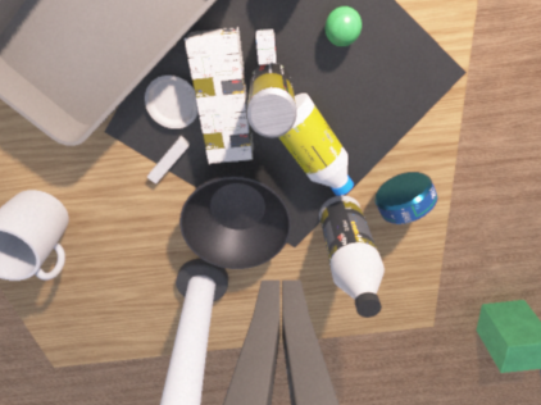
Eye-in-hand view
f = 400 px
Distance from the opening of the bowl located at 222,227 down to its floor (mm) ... 53
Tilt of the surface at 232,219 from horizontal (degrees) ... 0
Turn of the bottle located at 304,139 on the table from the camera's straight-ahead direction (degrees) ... 35
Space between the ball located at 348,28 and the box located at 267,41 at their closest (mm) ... 63
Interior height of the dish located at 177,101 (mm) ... 8
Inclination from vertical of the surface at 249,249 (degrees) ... 35
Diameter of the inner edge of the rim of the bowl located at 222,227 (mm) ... 155
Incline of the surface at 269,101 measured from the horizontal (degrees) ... 0
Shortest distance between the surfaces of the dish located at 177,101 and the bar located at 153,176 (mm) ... 16
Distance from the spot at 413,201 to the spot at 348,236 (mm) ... 102
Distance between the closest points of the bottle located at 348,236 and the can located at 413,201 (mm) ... 24
